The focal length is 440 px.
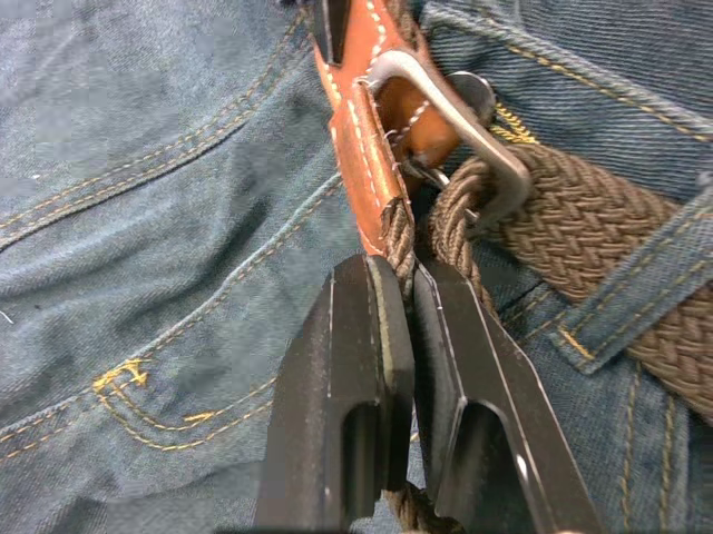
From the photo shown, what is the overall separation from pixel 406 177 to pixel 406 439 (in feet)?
0.179

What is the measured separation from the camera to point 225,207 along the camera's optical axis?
0.123 m

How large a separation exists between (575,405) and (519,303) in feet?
0.081

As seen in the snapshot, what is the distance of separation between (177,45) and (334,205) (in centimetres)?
8.1

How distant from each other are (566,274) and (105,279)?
0.124m

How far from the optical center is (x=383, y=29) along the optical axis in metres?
0.092

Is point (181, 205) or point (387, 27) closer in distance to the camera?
point (387, 27)

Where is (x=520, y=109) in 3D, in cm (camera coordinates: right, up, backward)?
(3.7, 3.5, -9.9)

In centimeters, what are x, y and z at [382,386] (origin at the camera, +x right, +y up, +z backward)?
(0.4, -1.7, -6.0)

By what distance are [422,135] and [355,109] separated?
0.015 m

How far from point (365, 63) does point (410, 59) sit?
0.012 m

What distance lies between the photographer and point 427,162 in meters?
0.093

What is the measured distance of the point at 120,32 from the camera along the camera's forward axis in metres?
0.145

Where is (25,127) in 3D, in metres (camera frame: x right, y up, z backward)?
(-0.111, 0.046, -0.145)

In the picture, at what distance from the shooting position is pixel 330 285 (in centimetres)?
7.4

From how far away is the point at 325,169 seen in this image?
4.63 inches

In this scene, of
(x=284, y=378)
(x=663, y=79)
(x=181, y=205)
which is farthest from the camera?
(x=181, y=205)

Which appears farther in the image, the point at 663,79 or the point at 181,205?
the point at 181,205

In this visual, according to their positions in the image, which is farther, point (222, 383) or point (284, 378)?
point (222, 383)

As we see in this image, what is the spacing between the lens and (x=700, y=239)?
79 mm

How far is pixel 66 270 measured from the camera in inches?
5.12

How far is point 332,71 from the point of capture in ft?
0.336

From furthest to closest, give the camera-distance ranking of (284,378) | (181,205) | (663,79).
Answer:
1. (181,205)
2. (663,79)
3. (284,378)
